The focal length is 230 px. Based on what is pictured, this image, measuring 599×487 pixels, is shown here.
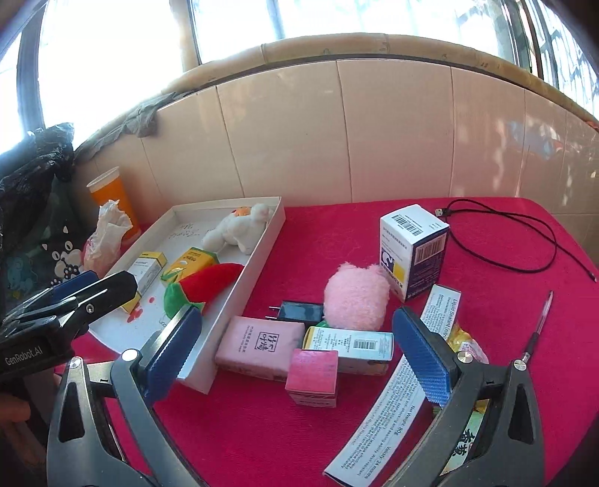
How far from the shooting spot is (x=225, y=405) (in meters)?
0.16

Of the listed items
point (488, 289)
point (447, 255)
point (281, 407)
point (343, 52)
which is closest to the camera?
point (281, 407)

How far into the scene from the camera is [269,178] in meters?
0.40

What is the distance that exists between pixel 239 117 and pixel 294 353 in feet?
1.16

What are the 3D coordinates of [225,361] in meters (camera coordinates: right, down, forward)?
(-0.062, 0.101, 0.176)

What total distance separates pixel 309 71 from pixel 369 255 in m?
0.29

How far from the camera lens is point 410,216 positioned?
0.653 feet

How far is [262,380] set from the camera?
0.588ft

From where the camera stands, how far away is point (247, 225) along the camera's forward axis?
0.967 ft

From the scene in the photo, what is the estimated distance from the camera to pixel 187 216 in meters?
0.44

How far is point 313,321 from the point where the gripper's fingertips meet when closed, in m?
0.08

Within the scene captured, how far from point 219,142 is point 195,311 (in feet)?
1.14

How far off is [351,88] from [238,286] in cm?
32.1

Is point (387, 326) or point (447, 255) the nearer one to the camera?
point (387, 326)

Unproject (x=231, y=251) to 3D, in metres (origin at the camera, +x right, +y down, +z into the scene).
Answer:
(-0.096, 0.009, 0.333)

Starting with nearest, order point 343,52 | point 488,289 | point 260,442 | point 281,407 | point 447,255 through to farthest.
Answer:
point 260,442, point 281,407, point 488,289, point 447,255, point 343,52

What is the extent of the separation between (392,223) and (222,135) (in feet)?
1.04

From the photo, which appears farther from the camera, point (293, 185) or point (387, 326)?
point (293, 185)

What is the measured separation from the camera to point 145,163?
0.39 metres

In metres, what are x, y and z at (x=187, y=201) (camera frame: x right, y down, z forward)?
(-0.230, -0.091, 0.442)

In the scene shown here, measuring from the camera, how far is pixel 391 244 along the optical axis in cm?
20.5

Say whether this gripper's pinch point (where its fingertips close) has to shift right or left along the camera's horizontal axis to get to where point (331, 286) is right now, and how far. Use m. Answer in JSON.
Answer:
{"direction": "right", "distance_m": 0.030}

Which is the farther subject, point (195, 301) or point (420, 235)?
point (195, 301)

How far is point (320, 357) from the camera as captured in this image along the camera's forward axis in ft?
0.47

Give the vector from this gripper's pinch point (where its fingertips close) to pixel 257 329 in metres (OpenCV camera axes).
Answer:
(-0.035, 0.038, 0.063)

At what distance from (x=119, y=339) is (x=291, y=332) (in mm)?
245

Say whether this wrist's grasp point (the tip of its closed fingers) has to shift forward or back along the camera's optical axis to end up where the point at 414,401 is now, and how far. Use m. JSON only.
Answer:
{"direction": "back", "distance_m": 0.024}
